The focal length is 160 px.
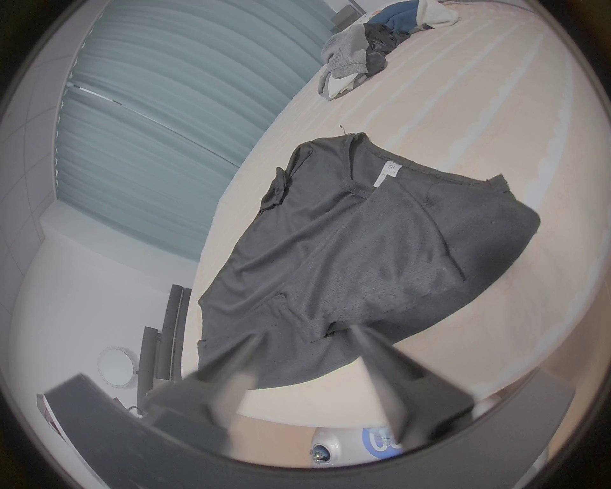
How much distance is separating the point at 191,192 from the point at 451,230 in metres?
2.061

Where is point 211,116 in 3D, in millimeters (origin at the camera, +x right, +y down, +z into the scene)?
(-817, -1112, 1091)

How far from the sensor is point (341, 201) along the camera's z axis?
176 mm

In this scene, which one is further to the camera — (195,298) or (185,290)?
(185,290)

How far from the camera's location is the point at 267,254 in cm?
25.7

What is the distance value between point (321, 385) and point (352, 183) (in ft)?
0.638

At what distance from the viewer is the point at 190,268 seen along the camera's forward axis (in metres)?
2.167

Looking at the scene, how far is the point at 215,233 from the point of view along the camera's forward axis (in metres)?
0.823

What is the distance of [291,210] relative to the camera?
0.257 meters

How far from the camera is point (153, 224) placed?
1630 millimetres

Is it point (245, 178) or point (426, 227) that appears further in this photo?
point (245, 178)

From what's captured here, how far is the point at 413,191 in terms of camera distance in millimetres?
117

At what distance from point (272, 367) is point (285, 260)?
0.435 feet

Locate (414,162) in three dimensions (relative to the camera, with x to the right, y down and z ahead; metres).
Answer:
(0.106, -0.079, 0.131)

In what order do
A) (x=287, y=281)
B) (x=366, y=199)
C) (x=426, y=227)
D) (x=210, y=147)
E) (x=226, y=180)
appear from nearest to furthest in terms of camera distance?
(x=426, y=227) → (x=366, y=199) → (x=287, y=281) → (x=210, y=147) → (x=226, y=180)

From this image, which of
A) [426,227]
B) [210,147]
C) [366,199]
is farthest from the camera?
[210,147]

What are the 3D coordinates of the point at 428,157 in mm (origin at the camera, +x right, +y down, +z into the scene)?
(117, -83, 123)

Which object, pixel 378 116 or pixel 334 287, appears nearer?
pixel 334 287

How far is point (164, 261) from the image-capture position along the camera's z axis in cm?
189.9

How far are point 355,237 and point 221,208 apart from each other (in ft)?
3.661

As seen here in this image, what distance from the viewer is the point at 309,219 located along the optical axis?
0.213m

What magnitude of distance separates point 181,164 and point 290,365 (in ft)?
6.298
